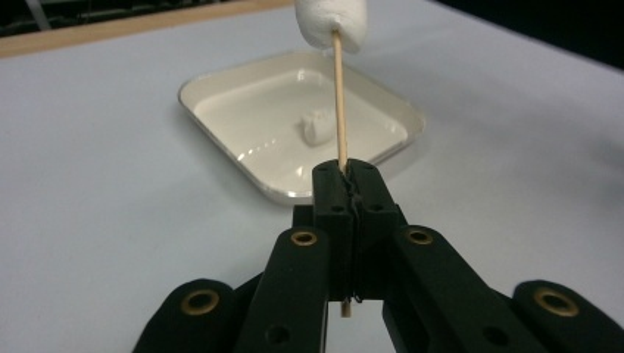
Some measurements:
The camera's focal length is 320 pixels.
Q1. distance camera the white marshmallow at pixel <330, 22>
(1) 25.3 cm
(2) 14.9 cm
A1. 2

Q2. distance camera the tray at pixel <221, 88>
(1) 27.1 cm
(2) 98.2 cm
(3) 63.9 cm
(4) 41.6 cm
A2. 1

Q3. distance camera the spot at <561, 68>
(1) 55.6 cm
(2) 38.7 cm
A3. 2

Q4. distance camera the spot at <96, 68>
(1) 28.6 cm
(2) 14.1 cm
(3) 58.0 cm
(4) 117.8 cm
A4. 1

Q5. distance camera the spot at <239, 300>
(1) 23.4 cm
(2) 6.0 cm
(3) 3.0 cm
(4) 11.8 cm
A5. 2

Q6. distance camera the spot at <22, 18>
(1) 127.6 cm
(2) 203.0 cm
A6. 1

